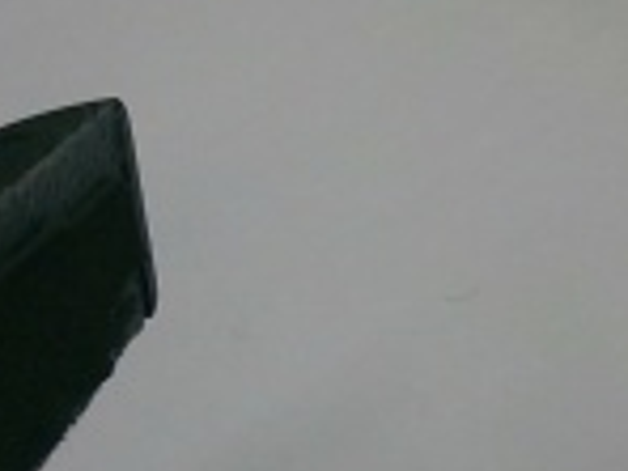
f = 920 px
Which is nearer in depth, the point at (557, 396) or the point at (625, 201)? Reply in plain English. It's the point at (557, 396).
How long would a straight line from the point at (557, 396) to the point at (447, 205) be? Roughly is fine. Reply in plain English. About 0.06 m, straight-line.
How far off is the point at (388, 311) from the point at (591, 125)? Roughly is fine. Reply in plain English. approx 0.08 m
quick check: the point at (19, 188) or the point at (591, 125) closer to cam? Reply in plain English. The point at (19, 188) is in front.
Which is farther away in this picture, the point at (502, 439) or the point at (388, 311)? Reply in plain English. I'd go with the point at (388, 311).
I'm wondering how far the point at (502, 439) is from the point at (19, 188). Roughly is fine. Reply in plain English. Roughly 0.11 m.
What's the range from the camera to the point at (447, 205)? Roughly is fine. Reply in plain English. The depth is 0.22 m.
